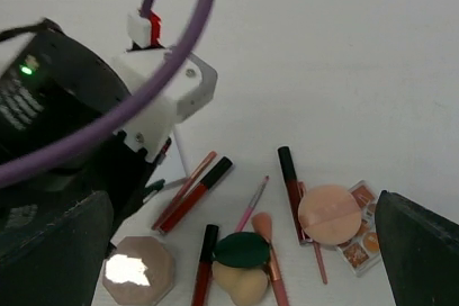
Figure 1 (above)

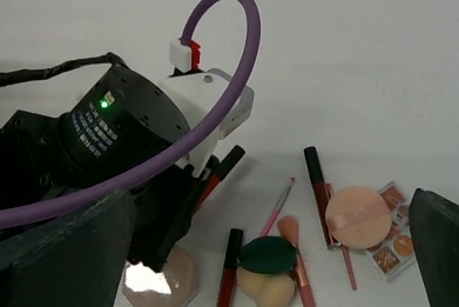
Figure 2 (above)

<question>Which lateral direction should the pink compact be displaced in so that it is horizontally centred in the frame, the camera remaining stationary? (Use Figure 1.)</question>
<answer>Left.</answer>
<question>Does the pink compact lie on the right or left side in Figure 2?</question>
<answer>Right.</answer>
